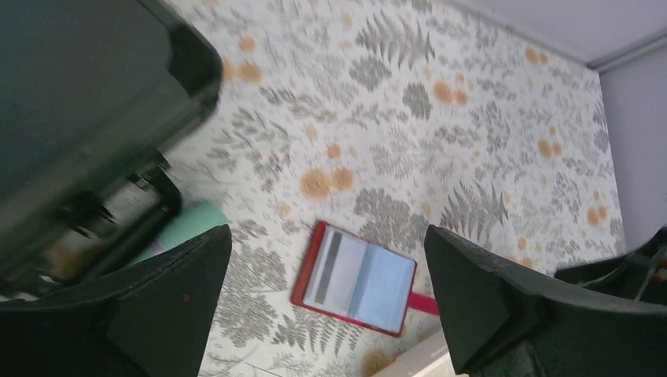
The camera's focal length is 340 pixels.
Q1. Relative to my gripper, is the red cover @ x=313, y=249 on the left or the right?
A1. Left, I think.

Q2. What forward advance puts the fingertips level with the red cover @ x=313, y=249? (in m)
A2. 0.127 m or so.

